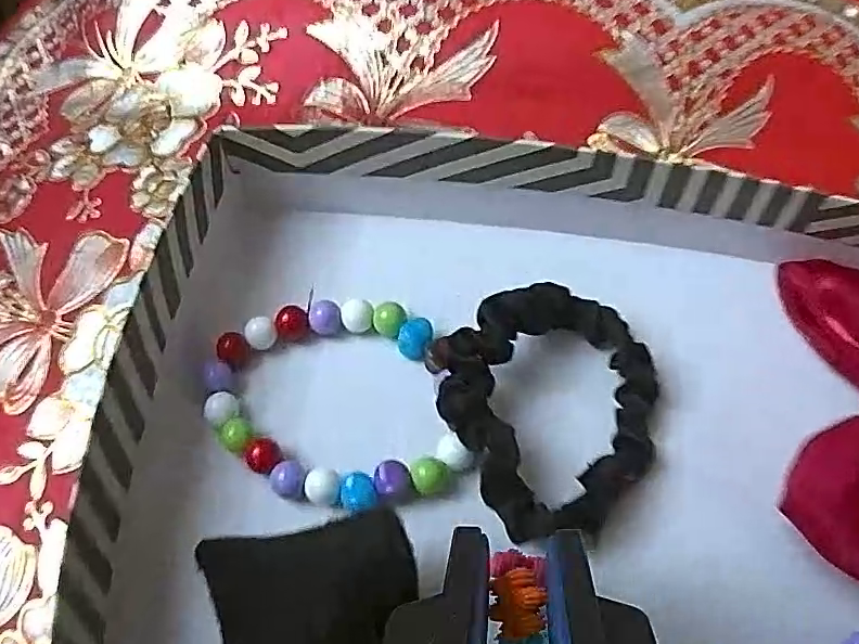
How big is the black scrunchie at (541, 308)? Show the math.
Physical span ~ 6.2 cm
Edge pixels: (498, 293), (609, 511)
Span in pixels = sqrt((609 - 498)**2 + (511 - 293)**2) = 245 px
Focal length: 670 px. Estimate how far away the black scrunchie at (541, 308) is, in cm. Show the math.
Depth = focal length * physical span / span in pixels = 670 * 6.2 / 245 = 17.0 cm
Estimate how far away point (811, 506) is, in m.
0.157
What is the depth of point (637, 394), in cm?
17.6
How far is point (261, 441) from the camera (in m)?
0.161
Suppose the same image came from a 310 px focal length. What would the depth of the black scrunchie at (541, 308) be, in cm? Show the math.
Depth = focal length * physical span / span in pixels = 310 * 6.2 / 245 = 7.8 cm
